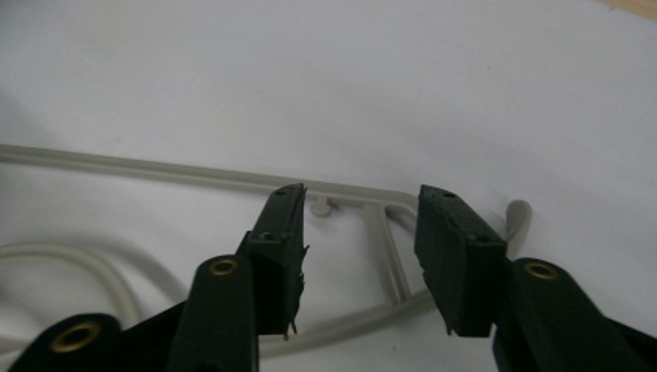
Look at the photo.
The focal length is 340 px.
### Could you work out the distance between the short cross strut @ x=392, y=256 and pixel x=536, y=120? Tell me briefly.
11.3 cm

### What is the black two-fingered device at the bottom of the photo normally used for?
Gripping and picking up objects

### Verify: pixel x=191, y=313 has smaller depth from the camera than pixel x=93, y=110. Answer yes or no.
yes

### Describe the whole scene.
Two black gripper fingers reach in from the bottom of the photo over a plain, pale surface. Between and behind them lies a light grey frame of thin bars, with a curved piece at the lower left. A small bit of something light brown shows in the top right corner.

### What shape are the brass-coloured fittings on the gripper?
Round, like small rings

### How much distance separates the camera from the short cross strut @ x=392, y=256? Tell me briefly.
Depth: 16.3 cm.

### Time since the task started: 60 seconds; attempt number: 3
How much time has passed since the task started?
60 seconds have passed since the task started.

